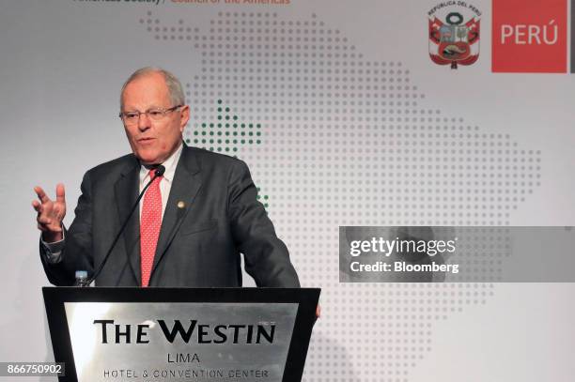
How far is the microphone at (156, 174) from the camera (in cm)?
524.2
